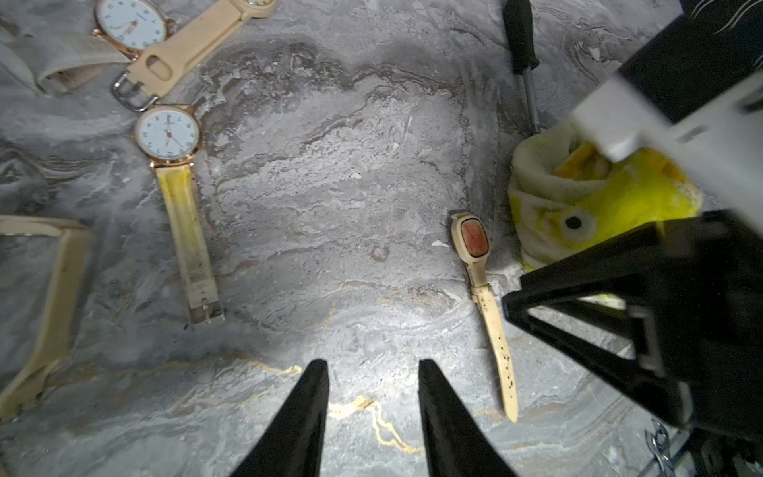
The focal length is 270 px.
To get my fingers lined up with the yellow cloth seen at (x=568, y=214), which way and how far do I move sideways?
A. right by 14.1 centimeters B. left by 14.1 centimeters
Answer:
A
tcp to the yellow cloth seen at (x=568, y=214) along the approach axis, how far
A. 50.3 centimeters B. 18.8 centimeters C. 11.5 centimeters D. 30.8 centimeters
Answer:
C
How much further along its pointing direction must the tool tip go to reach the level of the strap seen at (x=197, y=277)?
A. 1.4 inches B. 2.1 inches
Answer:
B
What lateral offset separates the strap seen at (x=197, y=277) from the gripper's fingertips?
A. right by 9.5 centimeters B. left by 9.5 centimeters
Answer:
B
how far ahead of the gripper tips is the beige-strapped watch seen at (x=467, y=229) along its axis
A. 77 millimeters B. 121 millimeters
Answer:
B
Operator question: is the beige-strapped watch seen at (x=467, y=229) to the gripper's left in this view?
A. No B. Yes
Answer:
A
